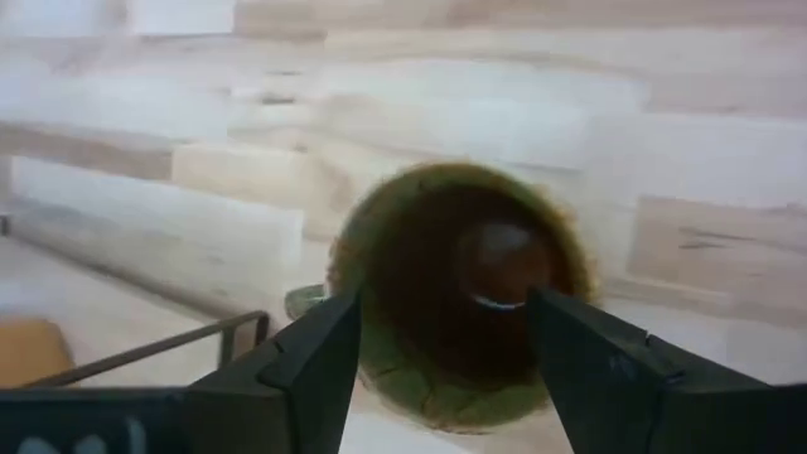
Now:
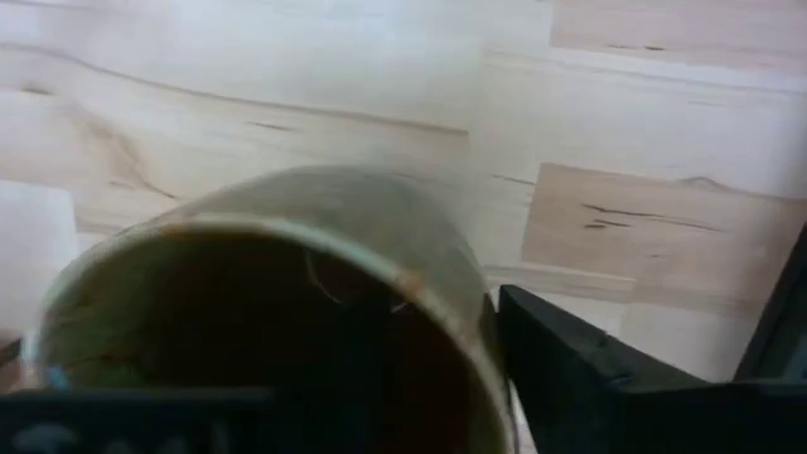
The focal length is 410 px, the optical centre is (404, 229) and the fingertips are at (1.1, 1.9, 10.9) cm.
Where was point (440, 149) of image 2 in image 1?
[559, 183]
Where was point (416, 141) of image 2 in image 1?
[541, 178]
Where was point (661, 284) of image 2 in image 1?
[760, 301]
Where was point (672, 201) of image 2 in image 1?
[763, 226]
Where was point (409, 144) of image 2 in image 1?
[536, 180]
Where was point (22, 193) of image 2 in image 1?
[276, 215]
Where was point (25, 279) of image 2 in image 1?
[268, 270]
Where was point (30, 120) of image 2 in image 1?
[291, 168]
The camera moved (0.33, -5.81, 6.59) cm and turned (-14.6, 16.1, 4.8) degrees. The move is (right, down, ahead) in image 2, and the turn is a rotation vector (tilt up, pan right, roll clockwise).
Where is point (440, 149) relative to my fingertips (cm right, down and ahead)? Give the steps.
Same point in image 1: (559, 183)
Lens distortion: small
With the camera's turn undone = (559, 183) rotated by (14.6, -16.1, -4.8) degrees = (434, 69)
Shift in y = 69 - 149 = -80 px
Pixels from centre = 69 - 229 = -160 px
Depth = (focal length * move down - pixels from centre * move ahead) / shift = (410 * (-5.81) - (-160) * 6.59) / (-80) = (-2382.1 - (-1054.4)) / (-80) = -1327.7 / (-80) = 16.6 cm
Right of the camera = (x - centre x) * depth / focal length = (440 - 404) * 16.6 / 410 = 1.5 cm
Down from the camera = (y - centre y) * depth / focal length = (149 - 229) * 16.6 / 410 = -3.2 cm
Offset = (right, down, depth) - fingertips = (1.5, -3.2, 16.6) - (1.1, 1.9, 10.9) = (0.4, -5.1, 5.7) cm
Between the fingers? no
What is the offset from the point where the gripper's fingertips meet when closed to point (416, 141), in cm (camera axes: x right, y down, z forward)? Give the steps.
Same point in image 1: (541, 178)
Lens distortion: small
With the camera's turn undone = (541, 178) rotated by (14.6, -16.1, -4.8) degrees = (416, 64)
Shift in y = 64 - 141 = -77 px
Pixels from centre = 64 - 229 = -165 px
Depth = (focal length * move down - pixels from centre * move ahead) / shift = (410 * (-5.81) - (-165) * 6.59) / (-77) = (-2382.1 - (-1087.35)) / (-77) = -1294.75 / (-77) = 16.8 cm
Right of the camera = (x - centre x) * depth / focal length = (416 - 404) * 16.8 / 410 = 0.5 cm
Down from the camera = (y - centre y) * depth / focal length = (141 - 229) * 16.8 / 410 = -3.6 cm
Offset = (right, down, depth) - fingertips = (0.5, -3.6, 16.8) - (1.1, 1.9, 10.9) = (-0.6, -5.5, 5.9) cm
Between the fingers? no
